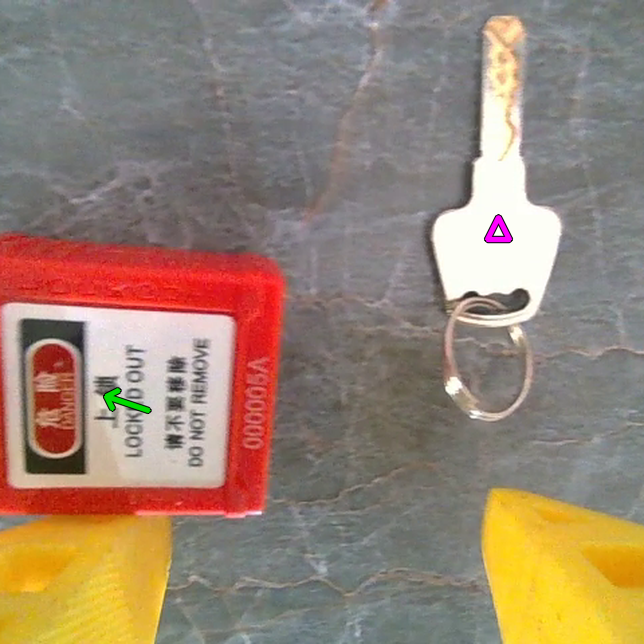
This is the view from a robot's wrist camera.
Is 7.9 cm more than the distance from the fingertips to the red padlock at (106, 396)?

Yep.

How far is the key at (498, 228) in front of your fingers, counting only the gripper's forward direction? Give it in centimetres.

2.4 cm ahead.

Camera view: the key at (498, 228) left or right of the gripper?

From what I can see, right.

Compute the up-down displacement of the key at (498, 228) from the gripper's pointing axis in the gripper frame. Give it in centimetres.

I'd say 4.5 cm up.

